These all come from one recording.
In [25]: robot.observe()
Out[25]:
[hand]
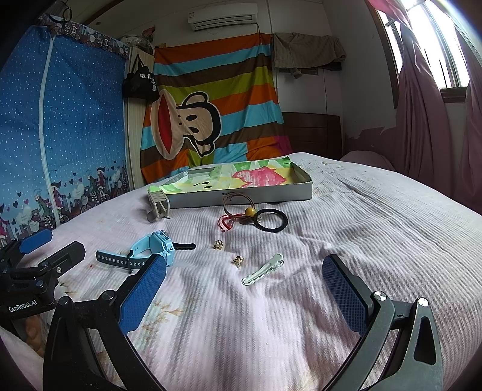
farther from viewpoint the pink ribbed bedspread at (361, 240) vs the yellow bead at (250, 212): the yellow bead
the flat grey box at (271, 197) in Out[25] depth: 0.35 metres
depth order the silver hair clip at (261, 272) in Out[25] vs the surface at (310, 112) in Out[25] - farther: the surface at (310, 112) in Out[25]
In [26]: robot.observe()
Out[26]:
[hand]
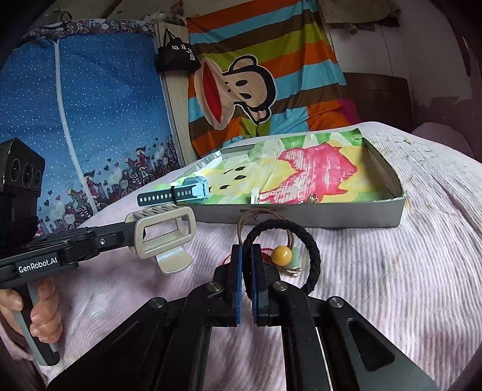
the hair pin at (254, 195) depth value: 0.25 metres
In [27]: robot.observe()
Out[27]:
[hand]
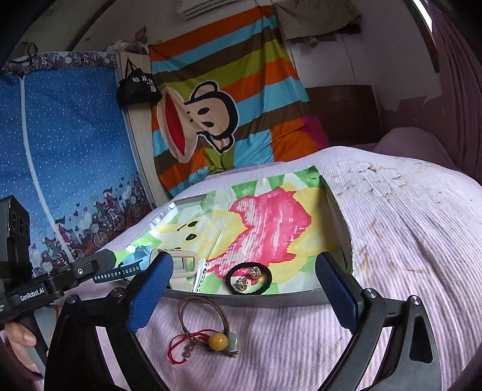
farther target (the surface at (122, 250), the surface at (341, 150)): the surface at (341, 150)
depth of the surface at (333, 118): 1.28 metres
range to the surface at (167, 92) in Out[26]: 1.14 metres
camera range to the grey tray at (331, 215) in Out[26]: 0.16 metres
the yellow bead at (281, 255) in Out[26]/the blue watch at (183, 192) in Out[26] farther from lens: the blue watch
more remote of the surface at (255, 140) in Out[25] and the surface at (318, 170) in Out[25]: the surface at (255, 140) in Out[25]
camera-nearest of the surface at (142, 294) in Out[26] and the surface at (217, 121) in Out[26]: the surface at (142, 294) in Out[26]
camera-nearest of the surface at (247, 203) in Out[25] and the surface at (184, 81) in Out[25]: the surface at (247, 203) in Out[25]
